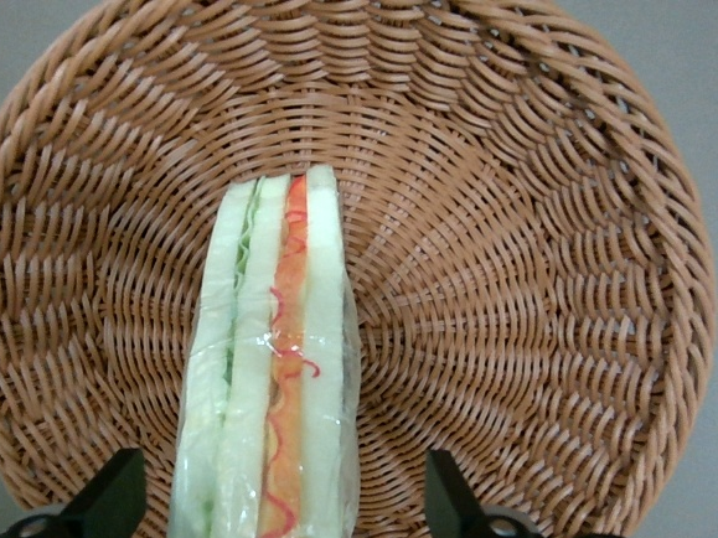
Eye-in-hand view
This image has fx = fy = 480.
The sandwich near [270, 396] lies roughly 32 millimetres from the fingertips.
